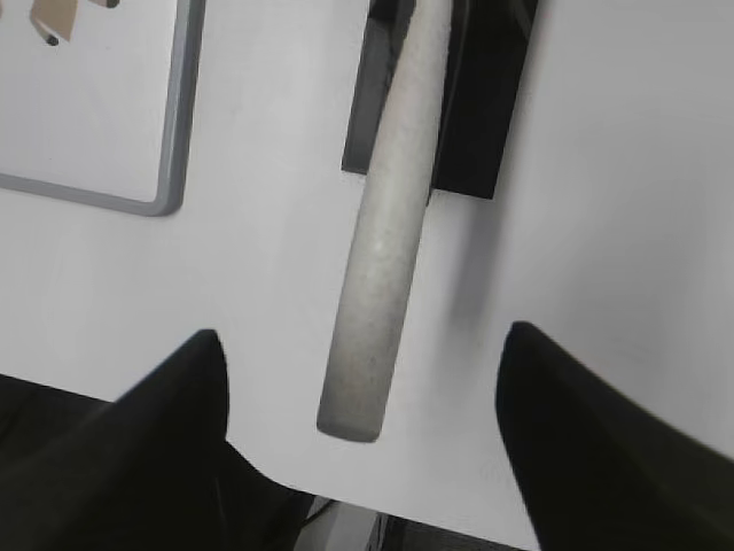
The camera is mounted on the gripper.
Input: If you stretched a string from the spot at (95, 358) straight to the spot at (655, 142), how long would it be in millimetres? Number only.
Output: 321
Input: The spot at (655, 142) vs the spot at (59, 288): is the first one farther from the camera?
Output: no
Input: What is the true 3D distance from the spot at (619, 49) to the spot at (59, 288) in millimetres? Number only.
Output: 321
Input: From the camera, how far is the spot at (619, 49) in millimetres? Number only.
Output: 265
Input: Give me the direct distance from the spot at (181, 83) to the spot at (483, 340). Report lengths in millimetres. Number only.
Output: 205
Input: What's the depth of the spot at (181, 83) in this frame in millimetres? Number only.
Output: 288
